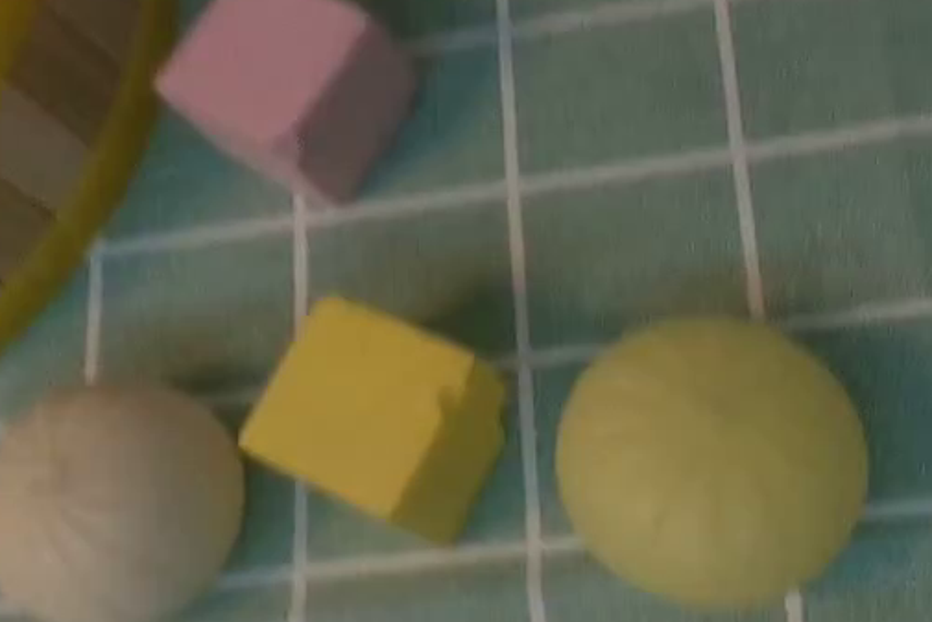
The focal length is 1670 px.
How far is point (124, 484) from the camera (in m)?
0.307
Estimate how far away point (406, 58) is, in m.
0.370
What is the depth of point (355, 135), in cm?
34.9
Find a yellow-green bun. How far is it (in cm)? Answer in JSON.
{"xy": [713, 430], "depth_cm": 28.1}
